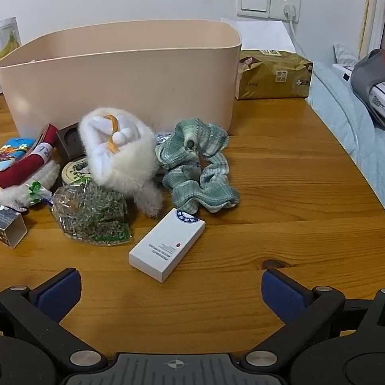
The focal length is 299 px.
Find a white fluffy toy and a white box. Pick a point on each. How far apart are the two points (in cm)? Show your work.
White fluffy toy: at (118, 154), depth ~ 23.7 cm
White box: at (167, 244), depth ~ 22.3 cm
Offset in the image plane ~ 8.1 cm
Depth offset = 23.7 - 22.3 = 1.4 cm
Total distance = sqrt(offset in the image plane**2 + depth offset**2) = sqrt(8.1**2 + 1.4**2) = 8.2 cm
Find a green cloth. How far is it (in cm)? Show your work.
Location: (198, 169)
Edge pixels: (187, 119), (203, 207)
Size in the image = sqrt((203 - 187)**2 + (207 - 119)**2) = 89 px
Real size ~ 7.7 cm
Depth = focal length * real size / size in the image = 299 * 7.7 / 89 = 25.9 cm
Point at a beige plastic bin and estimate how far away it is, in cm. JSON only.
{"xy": [122, 78], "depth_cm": 27.6}
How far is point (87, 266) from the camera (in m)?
0.226
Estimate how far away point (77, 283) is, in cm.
12.4
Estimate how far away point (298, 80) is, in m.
0.426
